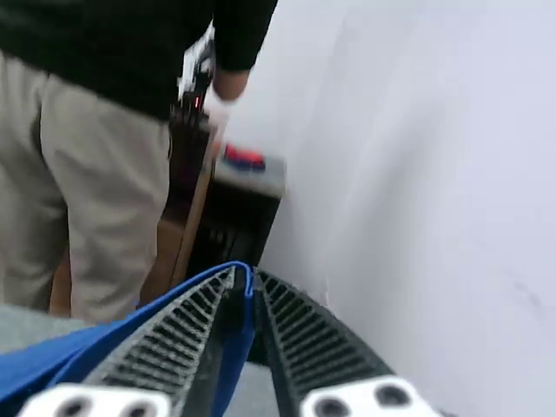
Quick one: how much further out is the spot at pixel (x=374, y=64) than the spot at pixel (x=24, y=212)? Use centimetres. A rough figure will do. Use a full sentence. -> The depth of the spot at pixel (x=374, y=64) minus the depth of the spot at pixel (x=24, y=212) comes out to 50 cm.
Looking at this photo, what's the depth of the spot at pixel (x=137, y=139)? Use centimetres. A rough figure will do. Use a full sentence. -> The spot at pixel (x=137, y=139) lies at roughly 64 cm from the camera.
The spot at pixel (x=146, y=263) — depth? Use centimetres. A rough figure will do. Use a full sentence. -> The depth of the spot at pixel (x=146, y=263) is 78 cm.
